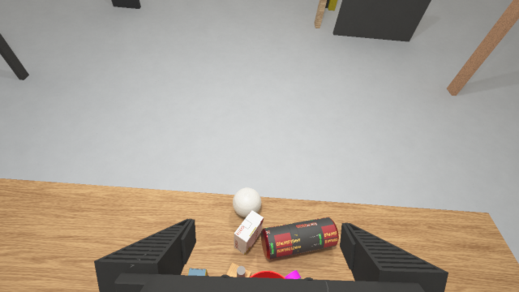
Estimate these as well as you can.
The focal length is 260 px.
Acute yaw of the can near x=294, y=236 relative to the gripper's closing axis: 14°
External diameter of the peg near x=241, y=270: 14 mm
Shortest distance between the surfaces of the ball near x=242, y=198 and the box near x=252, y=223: 8 mm
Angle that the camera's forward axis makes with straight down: 41°
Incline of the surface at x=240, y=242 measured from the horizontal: 89°
